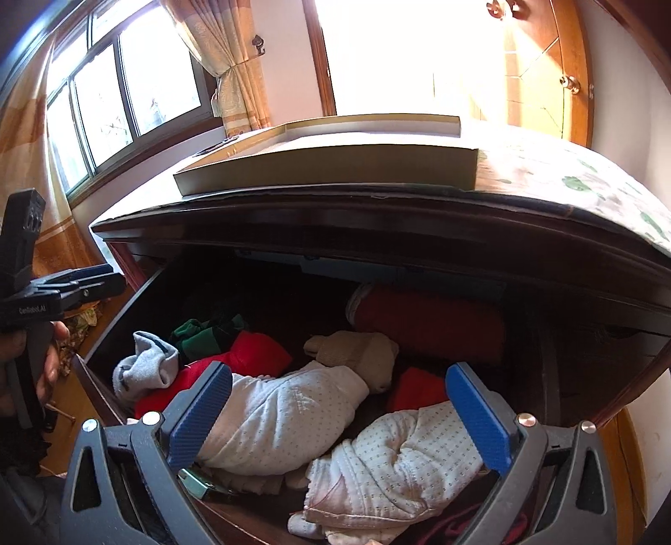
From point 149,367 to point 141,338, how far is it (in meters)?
0.040

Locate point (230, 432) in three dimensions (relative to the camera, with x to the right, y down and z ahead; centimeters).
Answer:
(-6.6, 8.8, 13.0)

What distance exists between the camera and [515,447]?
53 millimetres

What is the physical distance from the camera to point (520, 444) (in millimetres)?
52

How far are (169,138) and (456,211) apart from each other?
1.375m

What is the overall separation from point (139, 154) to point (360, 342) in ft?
4.919

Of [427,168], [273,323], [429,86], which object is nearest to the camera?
[427,168]

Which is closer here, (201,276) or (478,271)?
(478,271)

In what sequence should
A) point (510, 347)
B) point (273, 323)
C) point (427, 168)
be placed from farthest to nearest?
point (273, 323) → point (510, 347) → point (427, 168)

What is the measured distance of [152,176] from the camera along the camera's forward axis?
1.008 metres

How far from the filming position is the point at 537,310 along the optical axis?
0.501 feet

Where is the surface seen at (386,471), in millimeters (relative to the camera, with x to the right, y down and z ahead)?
(25, 96, 110)

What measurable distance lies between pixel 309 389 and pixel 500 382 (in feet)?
0.491

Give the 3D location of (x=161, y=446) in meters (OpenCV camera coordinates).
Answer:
(-0.052, 0.046, 0.052)

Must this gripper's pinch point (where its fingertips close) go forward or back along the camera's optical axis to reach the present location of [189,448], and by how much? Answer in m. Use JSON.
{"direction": "back", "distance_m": 0.068}

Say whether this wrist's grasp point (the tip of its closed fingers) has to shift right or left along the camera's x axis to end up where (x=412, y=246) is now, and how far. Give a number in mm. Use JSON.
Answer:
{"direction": "right", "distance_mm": 42}

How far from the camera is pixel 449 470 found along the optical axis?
10.4 cm

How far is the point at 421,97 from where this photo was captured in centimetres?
95.8

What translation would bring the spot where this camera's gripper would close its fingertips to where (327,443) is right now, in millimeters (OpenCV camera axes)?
(-8, 62, 14)

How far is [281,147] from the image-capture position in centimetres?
31.0

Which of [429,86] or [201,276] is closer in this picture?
[201,276]

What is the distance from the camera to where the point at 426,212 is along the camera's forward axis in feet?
0.411

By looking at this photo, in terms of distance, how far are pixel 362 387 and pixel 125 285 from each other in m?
0.188

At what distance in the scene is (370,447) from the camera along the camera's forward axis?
0.421 ft

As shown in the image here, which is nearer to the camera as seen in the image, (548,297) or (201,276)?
(548,297)

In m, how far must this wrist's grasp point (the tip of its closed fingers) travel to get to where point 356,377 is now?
0.052

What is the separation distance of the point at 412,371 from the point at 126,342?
0.295 meters
